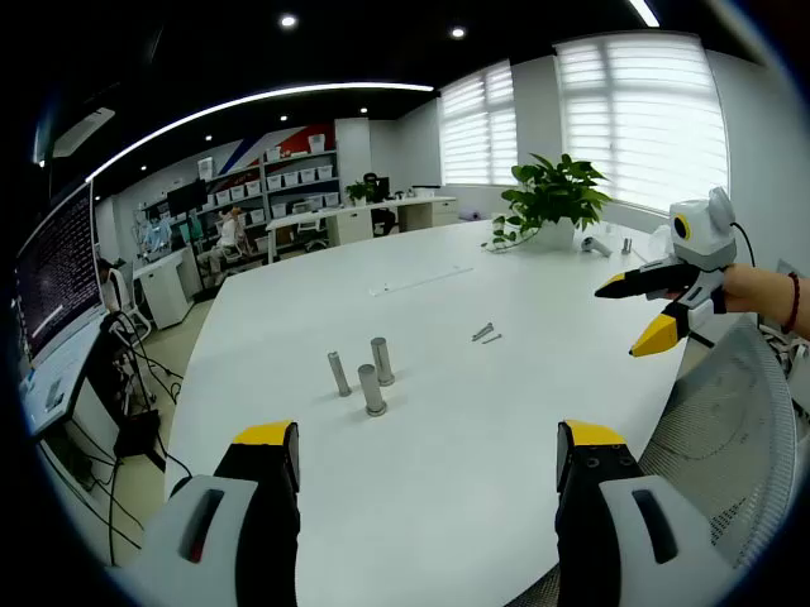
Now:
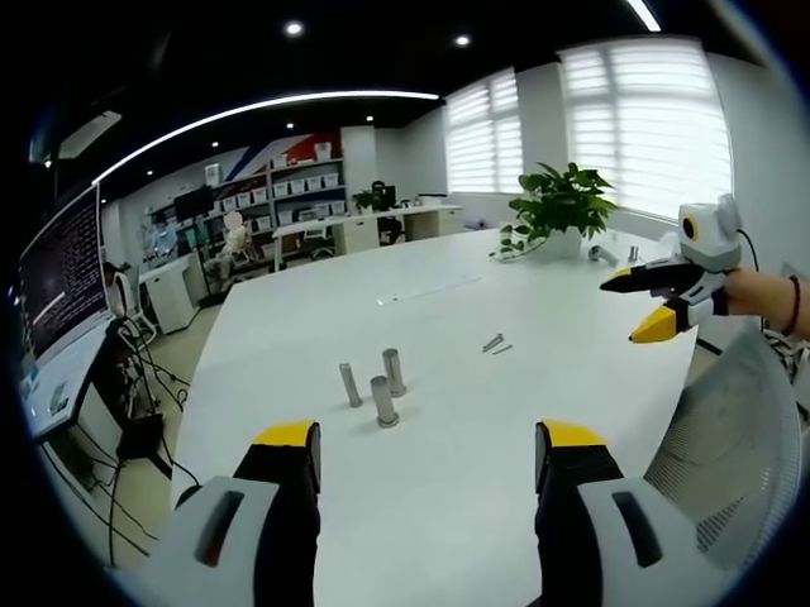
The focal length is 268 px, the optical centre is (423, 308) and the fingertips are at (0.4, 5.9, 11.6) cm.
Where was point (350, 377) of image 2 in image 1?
[339, 366]
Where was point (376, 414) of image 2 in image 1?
[365, 403]
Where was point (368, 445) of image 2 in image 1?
[357, 435]
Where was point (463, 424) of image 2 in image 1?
[452, 412]
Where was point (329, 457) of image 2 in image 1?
[314, 450]
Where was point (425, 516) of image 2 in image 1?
[413, 505]
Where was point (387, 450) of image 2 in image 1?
[376, 440]
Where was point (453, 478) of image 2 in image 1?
[442, 467]
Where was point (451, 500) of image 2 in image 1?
[439, 489]
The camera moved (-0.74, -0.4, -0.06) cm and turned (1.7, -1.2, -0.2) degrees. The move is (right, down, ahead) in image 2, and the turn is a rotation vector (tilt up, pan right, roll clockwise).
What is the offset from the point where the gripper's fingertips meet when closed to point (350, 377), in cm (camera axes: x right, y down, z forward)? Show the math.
In image 1: (339, 366)
Lens distortion: small
Corrected for the turn = (339, 366) rotated by (-1.7, 1.2, 0.2) degrees = (344, 374)
Parallax in x = 344 - 350 = -6 px, too small to triangulate
Depth by eye ~ 31.2 cm
Right of the camera ~ -8.9 cm
Down from the camera ~ 8.5 cm
Offset = (right, down, depth) - fingertips = (-8.9, 8.5, 31.2) - (0.4, 5.9, 11.6) = (-9.3, 2.6, 19.6) cm
Between the fingers? no
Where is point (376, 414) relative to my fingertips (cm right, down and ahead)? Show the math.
In image 1: (365, 403)
Lens distortion: small
Corrected for the turn = (365, 403) rotated by (-1.7, 1.2, 0.2) degrees = (370, 411)
Parallax in x = 370 - 376 = -6 px, too small to triangulate
Depth by eye ~ 31.4 cm
Right of the camera ~ -5.9 cm
Down from the camera ~ 13.2 cm
Offset = (right, down, depth) - fingertips = (-5.9, 13.2, 31.4) - (0.4, 5.9, 11.6) = (-6.3, 7.3, 19.8) cm
Between the fingers? no
